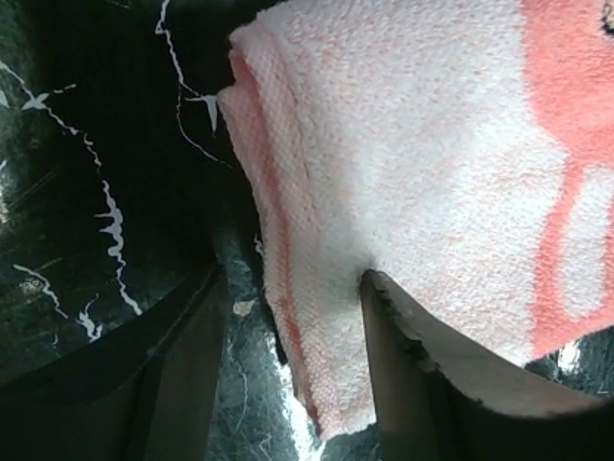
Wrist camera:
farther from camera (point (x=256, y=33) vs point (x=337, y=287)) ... point (x=337, y=287)
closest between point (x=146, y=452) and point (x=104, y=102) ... point (x=146, y=452)
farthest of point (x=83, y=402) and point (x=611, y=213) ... point (x=611, y=213)
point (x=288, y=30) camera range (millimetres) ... 108
